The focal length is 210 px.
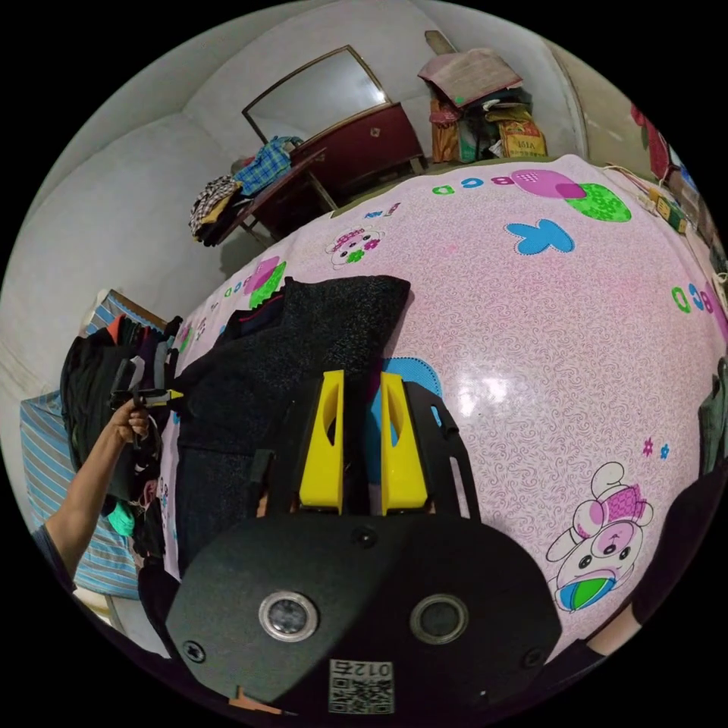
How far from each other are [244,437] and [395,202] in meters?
0.527

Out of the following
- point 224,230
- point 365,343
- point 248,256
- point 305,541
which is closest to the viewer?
point 305,541

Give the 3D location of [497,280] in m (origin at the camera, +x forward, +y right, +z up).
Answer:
(0.208, 0.152, 0.107)

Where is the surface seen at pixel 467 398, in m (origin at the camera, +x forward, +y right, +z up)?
(0.183, 0.094, -0.023)

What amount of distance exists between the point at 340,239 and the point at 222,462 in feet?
1.614

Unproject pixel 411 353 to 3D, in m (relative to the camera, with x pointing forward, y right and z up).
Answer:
(0.229, 0.050, 0.022)

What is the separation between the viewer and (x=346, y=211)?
458mm

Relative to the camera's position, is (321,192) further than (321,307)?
Yes

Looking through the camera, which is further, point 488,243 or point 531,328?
point 488,243

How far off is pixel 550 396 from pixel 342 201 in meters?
2.830

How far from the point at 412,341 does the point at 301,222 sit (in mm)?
2854

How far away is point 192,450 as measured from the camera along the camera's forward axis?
38.0 cm

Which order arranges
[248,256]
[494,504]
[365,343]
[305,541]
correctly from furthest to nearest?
[248,256] > [365,343] > [494,504] > [305,541]

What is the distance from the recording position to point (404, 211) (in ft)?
1.119

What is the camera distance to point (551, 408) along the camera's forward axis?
0.141 meters

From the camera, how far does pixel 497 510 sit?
0.443ft

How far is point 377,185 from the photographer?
6.350 feet

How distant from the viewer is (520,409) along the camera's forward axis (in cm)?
15.5

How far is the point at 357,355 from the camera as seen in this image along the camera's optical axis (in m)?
0.217

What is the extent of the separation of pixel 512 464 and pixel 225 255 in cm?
292.3

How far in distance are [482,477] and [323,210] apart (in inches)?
111.26

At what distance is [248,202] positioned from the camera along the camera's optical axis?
1353 mm

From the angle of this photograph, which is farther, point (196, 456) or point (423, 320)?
point (196, 456)
